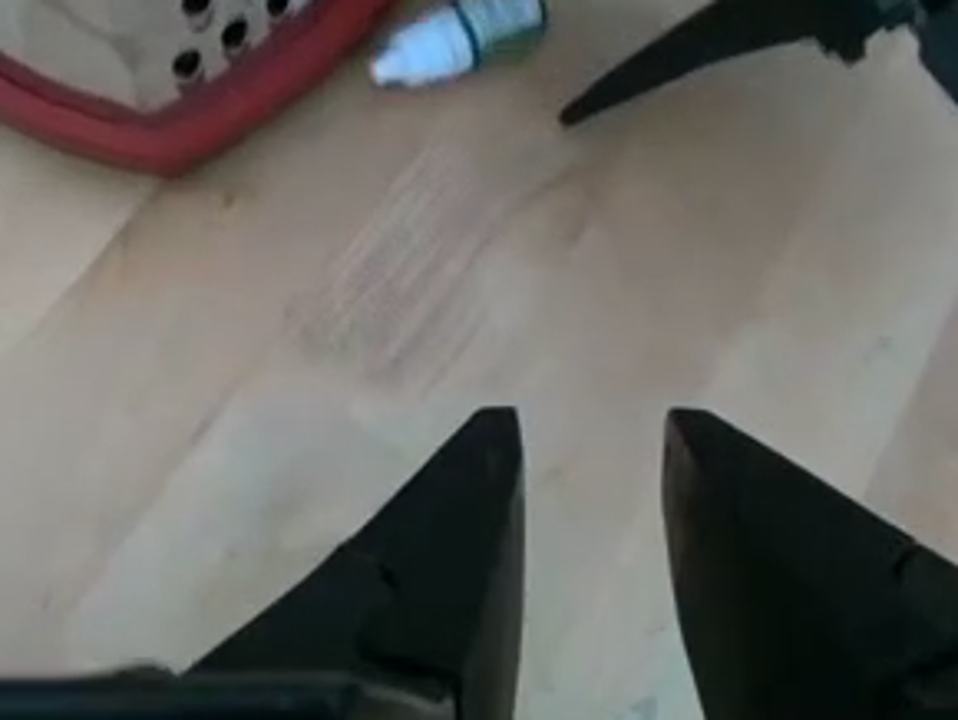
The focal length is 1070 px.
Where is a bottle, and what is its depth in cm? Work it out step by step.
Pixel: (457, 31)
Edge pixels: (370, 75), (543, 0)
Size in pixels = √((543 − 370)² + (75 − 0)²) = 189 px
Actual size ≈ 5.1 cm
Distance = focal length × actual size / size in pixels = 1070 × 5.1 / 189 = 28.9 cm
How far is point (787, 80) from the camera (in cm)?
30.5
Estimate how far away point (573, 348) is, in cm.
26.8
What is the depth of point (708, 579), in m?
0.090
